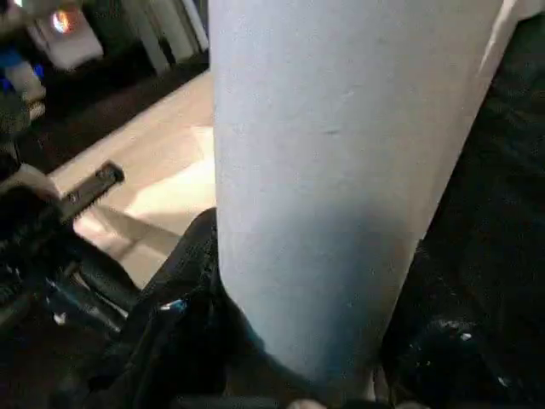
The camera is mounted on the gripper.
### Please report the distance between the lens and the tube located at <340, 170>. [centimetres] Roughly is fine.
Roughly 5 centimetres.

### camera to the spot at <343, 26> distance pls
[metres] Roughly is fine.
Maybe 0.04 metres.

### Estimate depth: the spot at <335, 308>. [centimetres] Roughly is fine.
Around 6 centimetres.

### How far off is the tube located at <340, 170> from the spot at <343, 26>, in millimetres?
About 18 millimetres, straight-line.

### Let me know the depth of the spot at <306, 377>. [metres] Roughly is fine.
Roughly 0.07 metres from the viewpoint.

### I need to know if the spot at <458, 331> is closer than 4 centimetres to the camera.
no

